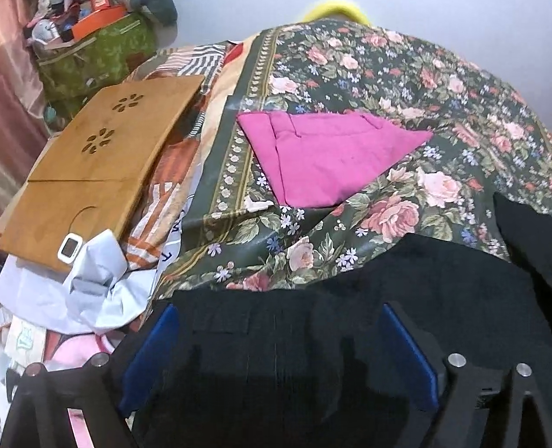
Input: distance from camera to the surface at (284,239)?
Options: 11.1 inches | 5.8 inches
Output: 11.1 inches
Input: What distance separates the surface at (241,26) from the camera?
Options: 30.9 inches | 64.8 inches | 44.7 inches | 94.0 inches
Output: 44.7 inches
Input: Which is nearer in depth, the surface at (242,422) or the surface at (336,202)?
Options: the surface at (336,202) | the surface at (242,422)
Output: the surface at (242,422)
